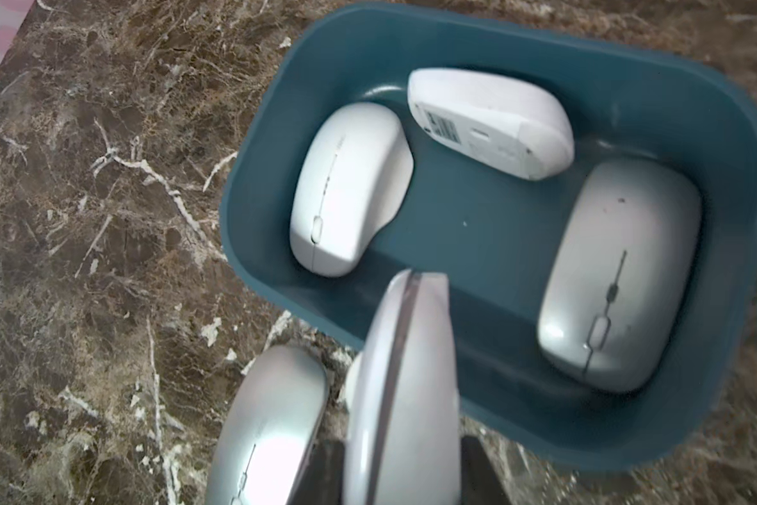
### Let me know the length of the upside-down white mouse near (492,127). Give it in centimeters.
I'd say 9.2 centimetres.

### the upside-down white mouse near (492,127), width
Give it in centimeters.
About 5.1 centimetres across.

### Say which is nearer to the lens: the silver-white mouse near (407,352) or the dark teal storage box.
The silver-white mouse, by the look of it.

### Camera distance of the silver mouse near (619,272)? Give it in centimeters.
Depth: 20.5 centimetres.

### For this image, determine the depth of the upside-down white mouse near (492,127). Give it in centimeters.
21.9 centimetres.

